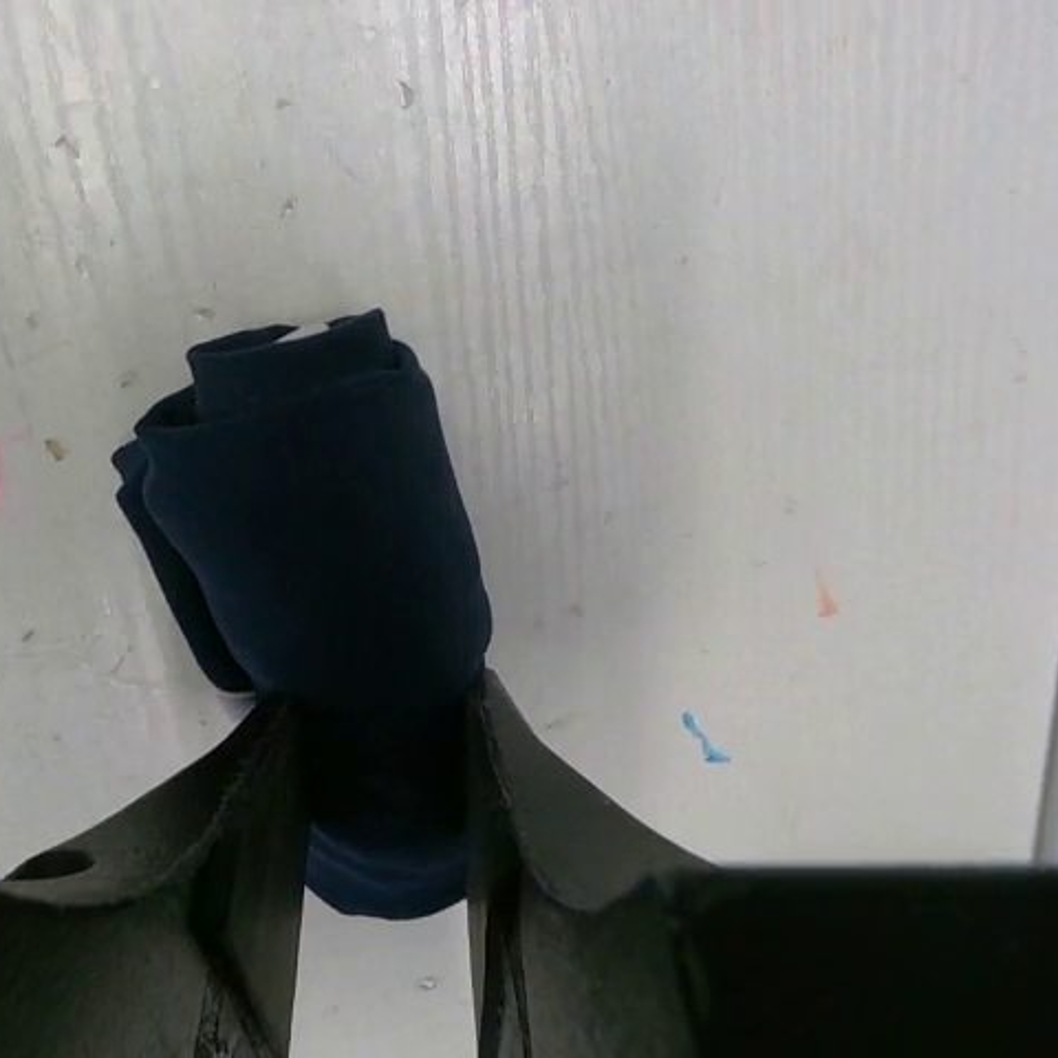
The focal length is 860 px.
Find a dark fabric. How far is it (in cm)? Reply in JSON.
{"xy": [287, 497], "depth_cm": 10.8}
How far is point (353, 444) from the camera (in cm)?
10.7
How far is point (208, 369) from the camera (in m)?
0.109
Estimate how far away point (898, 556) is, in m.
0.164
